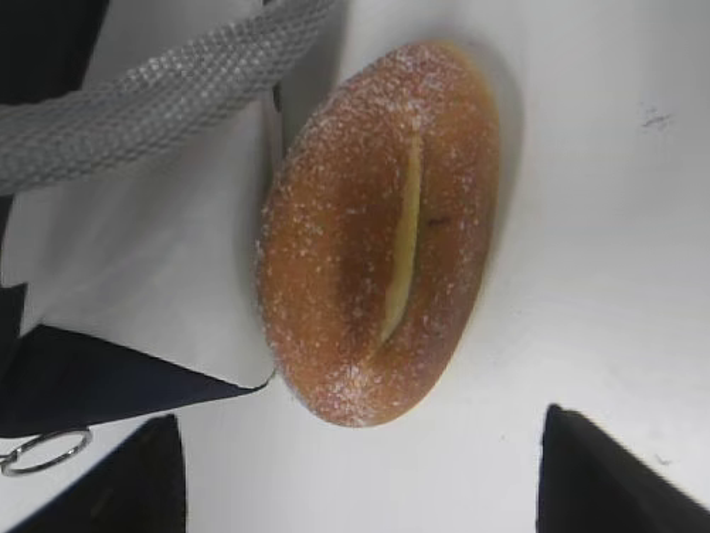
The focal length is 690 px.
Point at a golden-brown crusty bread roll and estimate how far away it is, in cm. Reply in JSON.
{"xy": [380, 209], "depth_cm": 18.0}
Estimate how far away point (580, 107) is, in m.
0.214
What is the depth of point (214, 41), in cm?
13.7
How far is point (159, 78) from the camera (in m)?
0.131
